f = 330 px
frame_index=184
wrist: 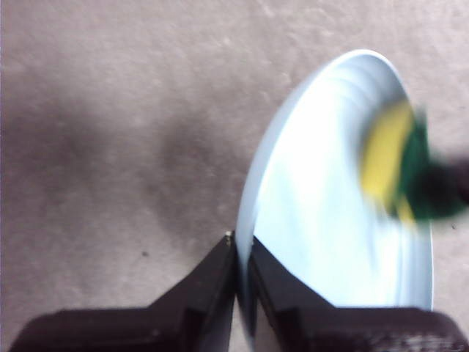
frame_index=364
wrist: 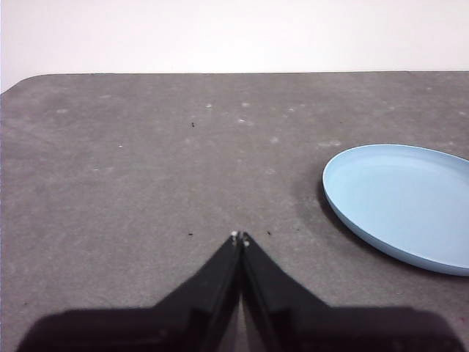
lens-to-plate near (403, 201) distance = 0.352 m.
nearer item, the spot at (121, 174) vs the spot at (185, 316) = The spot at (185, 316).
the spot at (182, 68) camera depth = 0.745 m.
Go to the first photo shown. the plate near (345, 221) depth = 0.185 m.
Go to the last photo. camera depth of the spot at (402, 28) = 0.752 m.
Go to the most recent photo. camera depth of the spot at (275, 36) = 0.730 m.
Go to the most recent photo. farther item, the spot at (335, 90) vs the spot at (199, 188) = The spot at (335, 90).
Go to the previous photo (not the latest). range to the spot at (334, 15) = 0.354 m.
